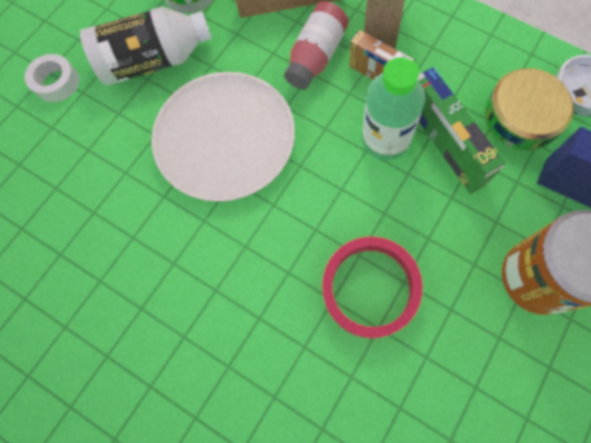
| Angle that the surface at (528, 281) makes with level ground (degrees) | 90° |
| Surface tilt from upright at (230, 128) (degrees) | 90° |
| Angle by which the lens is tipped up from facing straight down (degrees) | 17° |
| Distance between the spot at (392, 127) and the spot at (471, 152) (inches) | 3 in |
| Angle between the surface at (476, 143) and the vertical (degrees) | 90° |
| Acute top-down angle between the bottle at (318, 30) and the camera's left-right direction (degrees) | 64° |
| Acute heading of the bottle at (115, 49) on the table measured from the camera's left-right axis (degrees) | 19° |
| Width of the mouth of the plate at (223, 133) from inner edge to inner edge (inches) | 6 in |
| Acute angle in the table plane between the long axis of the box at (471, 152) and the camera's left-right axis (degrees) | 61° |
